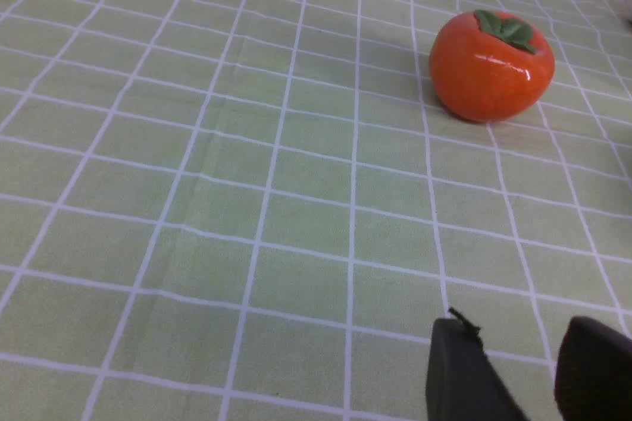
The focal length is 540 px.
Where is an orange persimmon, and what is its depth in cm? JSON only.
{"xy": [489, 65], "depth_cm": 32.4}
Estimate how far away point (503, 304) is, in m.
0.251
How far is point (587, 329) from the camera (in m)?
0.108
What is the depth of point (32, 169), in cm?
25.6
